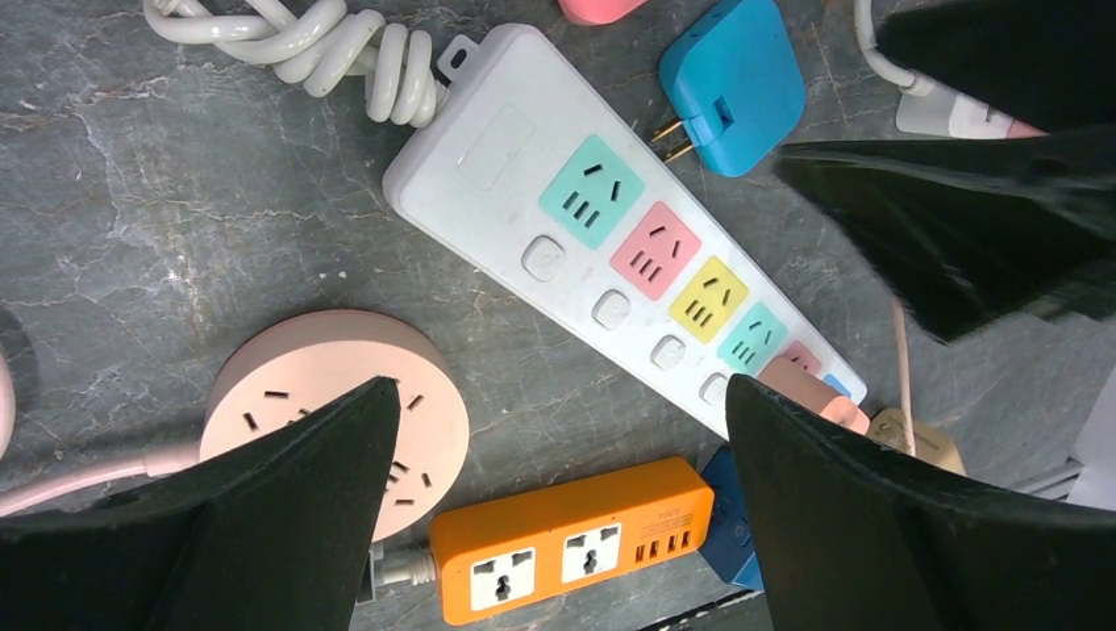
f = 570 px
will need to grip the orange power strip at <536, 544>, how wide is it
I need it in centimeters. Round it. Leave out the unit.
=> 6
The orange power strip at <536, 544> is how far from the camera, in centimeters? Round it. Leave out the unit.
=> 29
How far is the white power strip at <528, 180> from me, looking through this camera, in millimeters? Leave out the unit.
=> 208
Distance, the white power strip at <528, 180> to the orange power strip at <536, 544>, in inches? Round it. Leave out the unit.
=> 7
